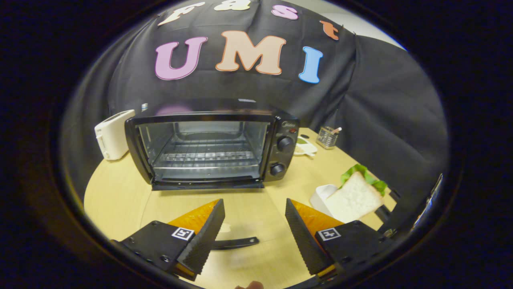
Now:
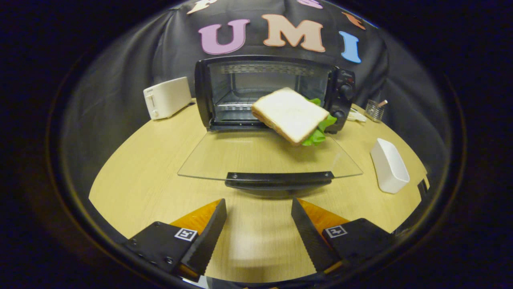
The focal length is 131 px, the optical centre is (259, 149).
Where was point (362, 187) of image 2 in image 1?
hidden
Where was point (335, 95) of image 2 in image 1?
[273, 150]
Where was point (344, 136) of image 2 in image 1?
[288, 180]
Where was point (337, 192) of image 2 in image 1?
[272, 247]
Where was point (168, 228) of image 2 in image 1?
on the gripper
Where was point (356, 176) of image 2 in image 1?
hidden
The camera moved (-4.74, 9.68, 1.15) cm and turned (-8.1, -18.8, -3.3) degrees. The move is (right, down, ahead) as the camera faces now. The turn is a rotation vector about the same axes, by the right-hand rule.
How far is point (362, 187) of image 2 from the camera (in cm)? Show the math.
Same point in image 1: hidden, so can't triangulate
Estimated depth ≈ 16.1 cm
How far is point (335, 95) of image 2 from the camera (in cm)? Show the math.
Same point in image 1: (273, 150)
Lens distortion: too large to triangulate
Estimated depth ≈ 20.6 cm
